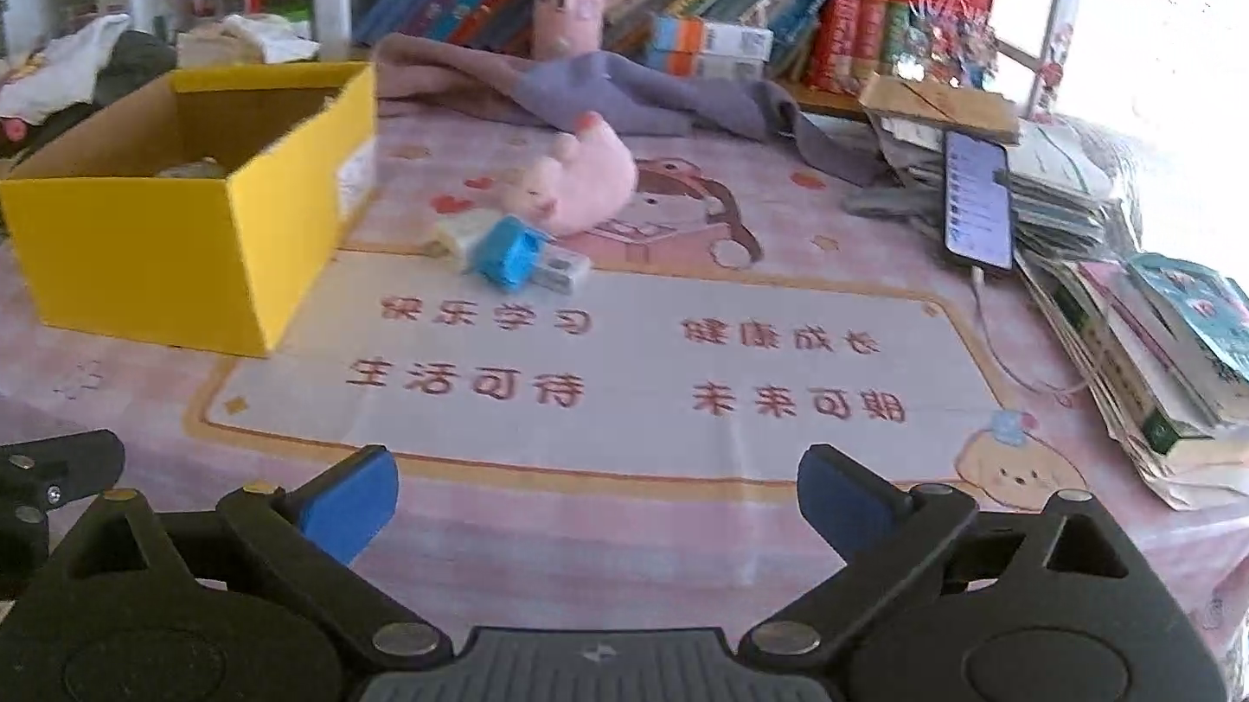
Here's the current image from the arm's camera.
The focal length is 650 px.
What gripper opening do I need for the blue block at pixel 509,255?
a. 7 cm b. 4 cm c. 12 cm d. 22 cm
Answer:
b
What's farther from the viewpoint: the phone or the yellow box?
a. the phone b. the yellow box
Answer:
a
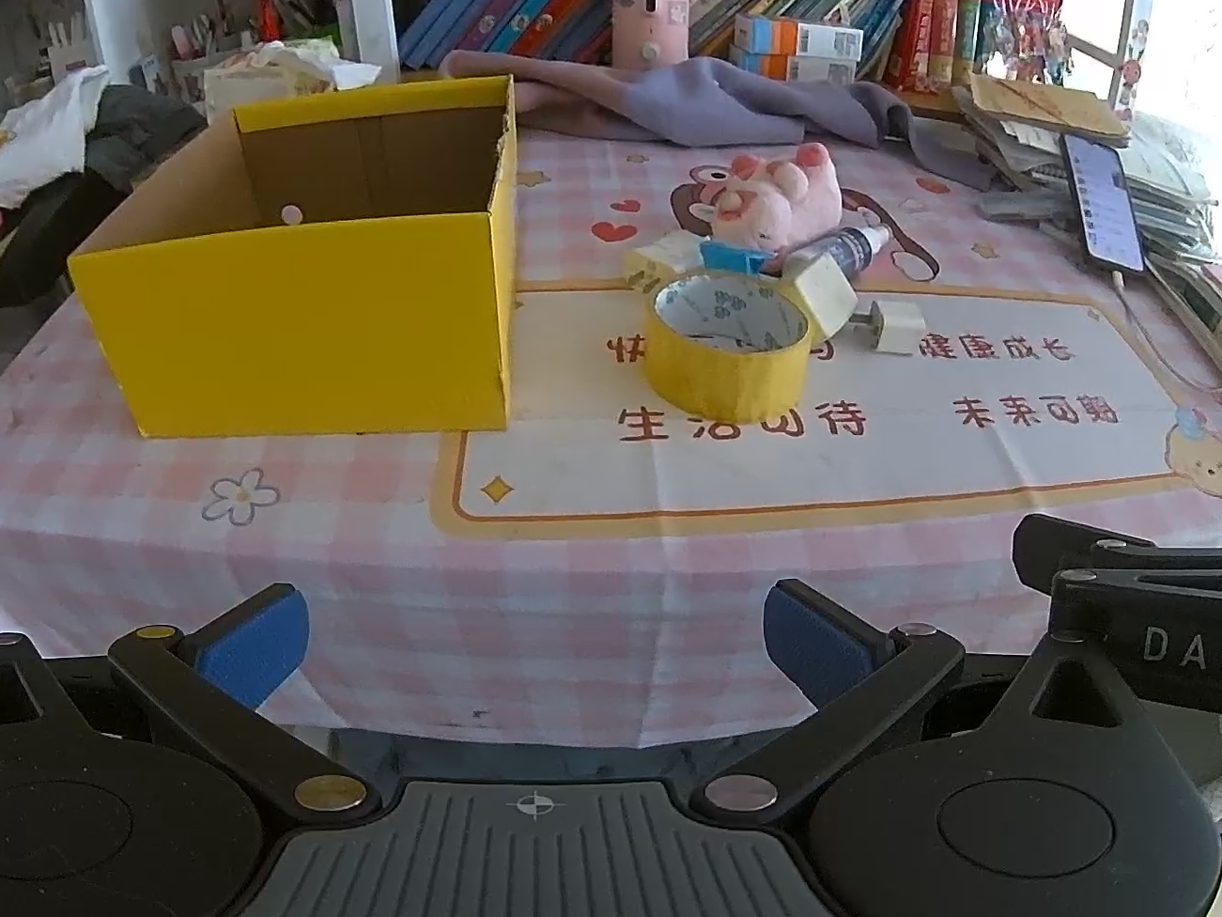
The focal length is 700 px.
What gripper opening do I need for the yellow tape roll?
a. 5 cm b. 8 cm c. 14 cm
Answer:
b
